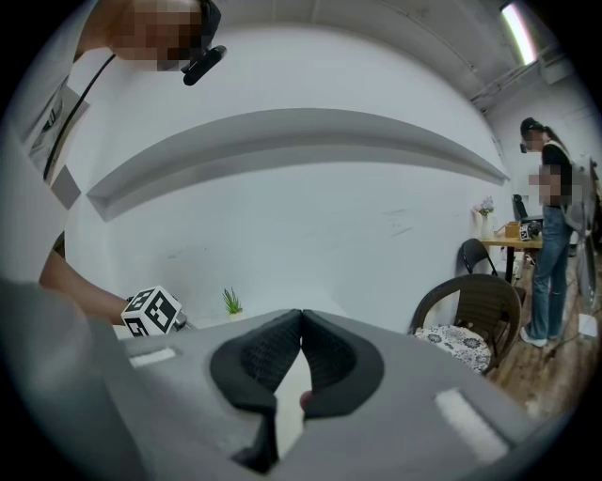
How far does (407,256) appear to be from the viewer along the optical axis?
2.133 ft

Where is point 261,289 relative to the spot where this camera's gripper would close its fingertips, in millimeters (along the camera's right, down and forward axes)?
(-160, 152, 437)

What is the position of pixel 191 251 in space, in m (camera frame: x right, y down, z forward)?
(-0.462, 0.051, 0.504)

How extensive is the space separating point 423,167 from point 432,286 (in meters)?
0.76

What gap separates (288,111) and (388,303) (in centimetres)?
97.2

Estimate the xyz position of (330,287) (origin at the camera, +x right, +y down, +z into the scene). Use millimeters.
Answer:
(121, 210, 585)

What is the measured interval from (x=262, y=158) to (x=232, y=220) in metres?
0.29

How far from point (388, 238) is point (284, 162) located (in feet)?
1.95

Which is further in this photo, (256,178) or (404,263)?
(404,263)

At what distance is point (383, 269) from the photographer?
625mm

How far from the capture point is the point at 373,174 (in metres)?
0.63

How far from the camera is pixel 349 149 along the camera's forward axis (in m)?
0.61

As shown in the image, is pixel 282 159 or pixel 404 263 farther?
pixel 404 263

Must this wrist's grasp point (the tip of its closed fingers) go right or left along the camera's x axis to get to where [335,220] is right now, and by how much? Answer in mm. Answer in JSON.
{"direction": "right", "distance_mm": 147}

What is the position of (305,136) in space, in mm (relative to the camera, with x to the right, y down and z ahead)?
(13, -478, 578)

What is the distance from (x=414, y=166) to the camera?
0.68m

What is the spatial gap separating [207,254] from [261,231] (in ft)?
0.80

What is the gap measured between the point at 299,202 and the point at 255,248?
257 mm

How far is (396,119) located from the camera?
479 mm

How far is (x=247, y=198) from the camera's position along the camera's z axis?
0.54 m

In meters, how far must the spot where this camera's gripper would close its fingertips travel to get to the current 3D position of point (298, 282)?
0.48

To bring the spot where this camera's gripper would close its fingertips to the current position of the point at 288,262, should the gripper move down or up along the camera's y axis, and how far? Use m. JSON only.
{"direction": "down", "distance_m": 0.041}

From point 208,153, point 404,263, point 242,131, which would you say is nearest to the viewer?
point 242,131

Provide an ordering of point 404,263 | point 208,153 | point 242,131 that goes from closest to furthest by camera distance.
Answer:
point 242,131 < point 208,153 < point 404,263

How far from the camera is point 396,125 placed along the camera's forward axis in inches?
20.46

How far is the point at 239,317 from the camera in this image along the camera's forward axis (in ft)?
1.46
